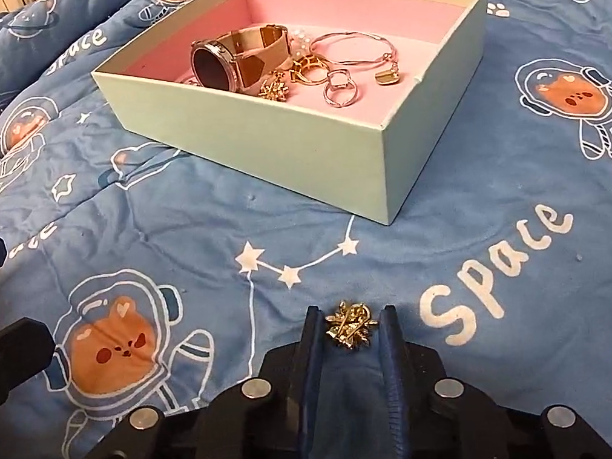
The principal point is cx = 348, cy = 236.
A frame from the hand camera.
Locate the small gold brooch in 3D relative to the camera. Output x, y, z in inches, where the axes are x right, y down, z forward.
(0.0, 1.4, 4.7)
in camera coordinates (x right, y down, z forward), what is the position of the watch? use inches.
(-2.7, -3.4, 7.3)
